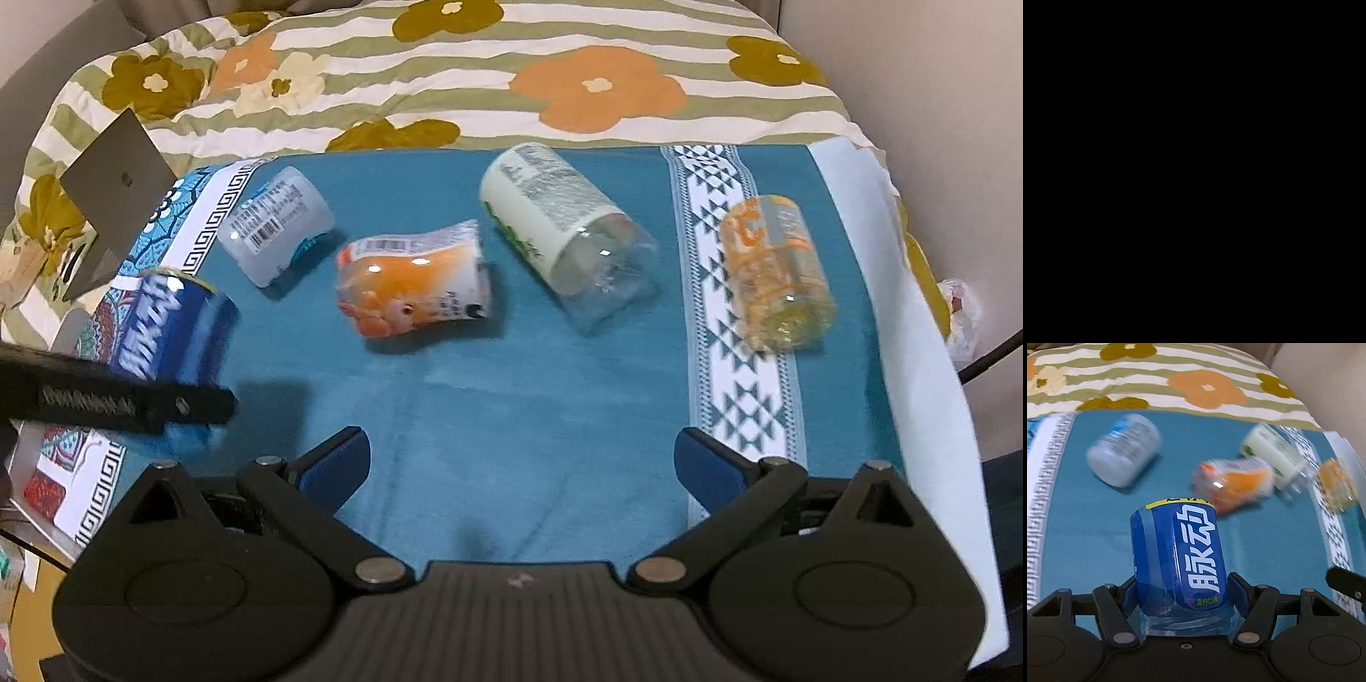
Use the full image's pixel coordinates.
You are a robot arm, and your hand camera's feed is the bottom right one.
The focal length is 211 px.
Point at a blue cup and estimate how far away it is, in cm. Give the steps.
Position in the image: (1179, 554)
Edges: (1134, 573), (1224, 564)
Size in pixels = √((1224 - 1134)² + (573 - 564)²) = 90 px
True size ≈ 5.4 cm
Depth = focal length × true size / size in pixels = 211 × 5.4 / 90 = 12.7 cm
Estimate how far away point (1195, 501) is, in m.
0.129
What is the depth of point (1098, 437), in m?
0.276
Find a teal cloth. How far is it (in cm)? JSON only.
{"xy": [1092, 525], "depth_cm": 23.0}
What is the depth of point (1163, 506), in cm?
12.5
